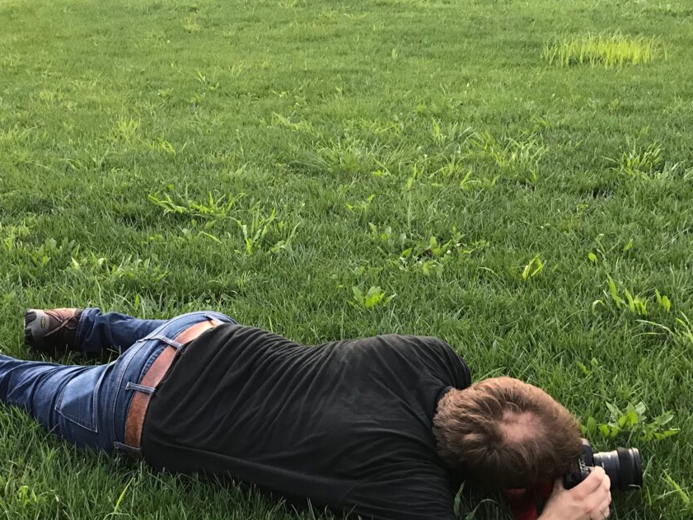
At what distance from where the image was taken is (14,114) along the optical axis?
6.50 m

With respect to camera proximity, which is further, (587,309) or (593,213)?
(593,213)

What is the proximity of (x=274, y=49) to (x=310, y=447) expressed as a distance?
6.59 meters

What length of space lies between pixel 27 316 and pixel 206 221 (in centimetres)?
133

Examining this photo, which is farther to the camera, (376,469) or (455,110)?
(455,110)

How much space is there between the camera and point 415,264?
3907mm

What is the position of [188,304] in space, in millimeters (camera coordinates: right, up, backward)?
(-635, -179, -3669)

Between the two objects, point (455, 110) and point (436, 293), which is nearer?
point (436, 293)

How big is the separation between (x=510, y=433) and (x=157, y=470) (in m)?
1.00

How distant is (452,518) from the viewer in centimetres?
228

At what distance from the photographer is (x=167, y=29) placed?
31.7ft

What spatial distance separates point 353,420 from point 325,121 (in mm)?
3959

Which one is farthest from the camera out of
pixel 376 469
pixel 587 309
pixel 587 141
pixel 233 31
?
pixel 233 31

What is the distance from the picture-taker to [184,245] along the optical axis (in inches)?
164

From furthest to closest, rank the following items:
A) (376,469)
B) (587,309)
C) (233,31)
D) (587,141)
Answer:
(233,31) > (587,141) > (587,309) > (376,469)

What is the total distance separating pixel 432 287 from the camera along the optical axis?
372 centimetres

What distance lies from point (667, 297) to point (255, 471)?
188cm

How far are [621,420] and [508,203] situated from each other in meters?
2.00

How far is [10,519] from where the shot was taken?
2385 mm

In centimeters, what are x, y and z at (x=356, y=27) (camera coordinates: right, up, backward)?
(9, 234, -935)

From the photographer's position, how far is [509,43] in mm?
8342

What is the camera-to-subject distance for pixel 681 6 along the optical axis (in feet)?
30.8

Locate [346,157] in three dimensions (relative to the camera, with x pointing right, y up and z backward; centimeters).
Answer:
(0, 58, -523)
